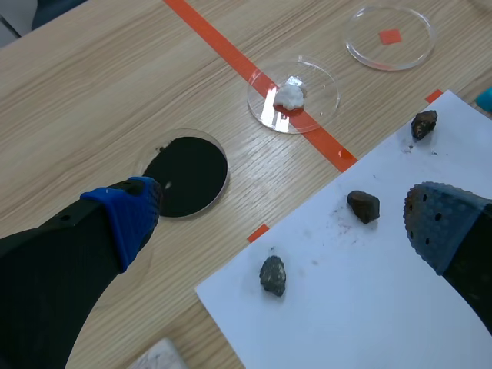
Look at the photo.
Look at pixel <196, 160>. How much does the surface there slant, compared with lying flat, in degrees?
around 3 deg
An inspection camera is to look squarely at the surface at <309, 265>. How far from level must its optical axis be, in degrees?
around 90 deg
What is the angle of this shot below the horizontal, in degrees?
around 66 deg
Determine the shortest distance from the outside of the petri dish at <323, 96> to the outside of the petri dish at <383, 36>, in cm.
around 3.3 cm
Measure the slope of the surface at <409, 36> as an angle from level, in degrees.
around 1 deg
